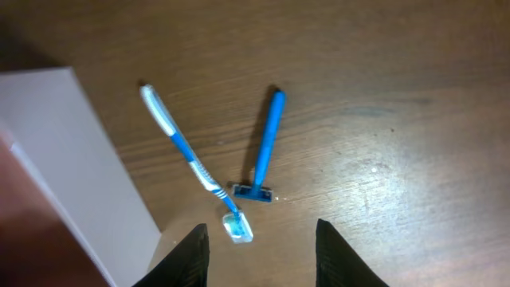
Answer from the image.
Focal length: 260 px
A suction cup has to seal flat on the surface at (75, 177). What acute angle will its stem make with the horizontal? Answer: roughly 2°
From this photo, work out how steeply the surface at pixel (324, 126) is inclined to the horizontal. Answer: roughly 0°
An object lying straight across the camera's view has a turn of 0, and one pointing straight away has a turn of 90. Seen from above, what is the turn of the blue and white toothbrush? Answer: roughly 65°
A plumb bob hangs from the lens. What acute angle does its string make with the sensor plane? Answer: roughly 70°
